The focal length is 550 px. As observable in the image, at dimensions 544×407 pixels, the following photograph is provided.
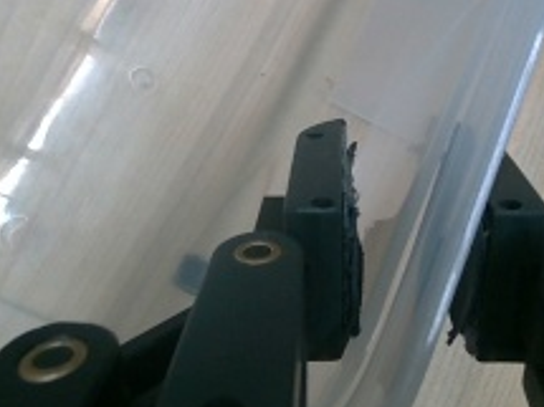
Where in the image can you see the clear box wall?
(69, 64)

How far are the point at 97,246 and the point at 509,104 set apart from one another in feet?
0.399

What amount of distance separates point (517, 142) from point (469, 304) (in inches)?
4.25

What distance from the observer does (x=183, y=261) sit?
16.4 cm

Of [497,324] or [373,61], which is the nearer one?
[497,324]

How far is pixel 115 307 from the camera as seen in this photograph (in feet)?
0.529

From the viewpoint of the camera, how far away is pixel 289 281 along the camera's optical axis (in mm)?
72

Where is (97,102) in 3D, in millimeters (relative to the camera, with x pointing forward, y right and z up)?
(170, -51, 30)

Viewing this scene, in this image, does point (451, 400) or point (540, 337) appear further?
point (451, 400)

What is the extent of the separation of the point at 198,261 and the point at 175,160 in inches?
1.21

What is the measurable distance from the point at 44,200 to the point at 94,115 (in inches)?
1.11

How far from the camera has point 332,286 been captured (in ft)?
0.278

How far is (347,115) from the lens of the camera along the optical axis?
0.565 feet

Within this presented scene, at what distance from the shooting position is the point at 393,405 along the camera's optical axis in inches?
3.34

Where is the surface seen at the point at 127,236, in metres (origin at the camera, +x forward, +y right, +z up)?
(0.164, -0.040, -0.009)

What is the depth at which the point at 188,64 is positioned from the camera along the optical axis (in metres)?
0.172

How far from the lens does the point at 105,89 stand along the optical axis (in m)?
0.170
